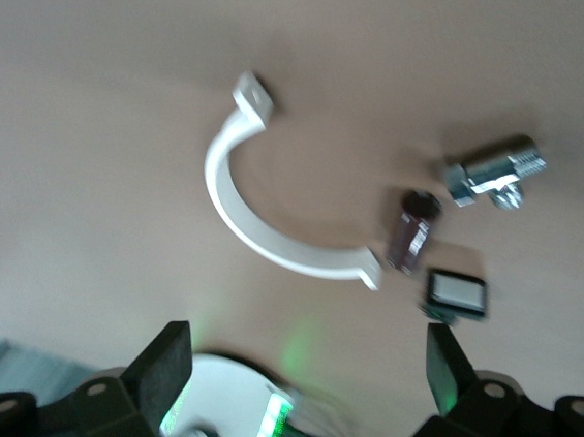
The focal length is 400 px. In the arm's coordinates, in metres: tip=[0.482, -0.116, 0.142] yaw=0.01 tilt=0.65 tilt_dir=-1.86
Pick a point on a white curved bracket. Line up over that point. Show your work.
White curved bracket: pixel (248, 210)
Spot straight below the gripper: (365, 145)
Offset right in the image ≈ -0.098 m
Offset up in the image ≈ -0.078 m
Image right, in the arm's axes = (cos(yaw), sin(yaw)) = (cos(0.01), sin(0.01)) = (1.000, 0.010)
Image up, in the arm's axes = (-sin(yaw), cos(yaw)) = (-0.010, 1.000)
Move = offset right × image right + offset up × image up = -0.098 × (1.000, 0.010) + (-0.078) × (-0.010, 1.000) = (-0.097, -0.079) m
Target = tip + move = (0.482, -0.116) + (-0.097, -0.079) = (0.385, -0.195) m
Length of the move = √((-0.097)² + (-0.079)²) = 0.125 m
Lined up before the move (within 0.02 m)? 0.125 ≥ 0.02, so no
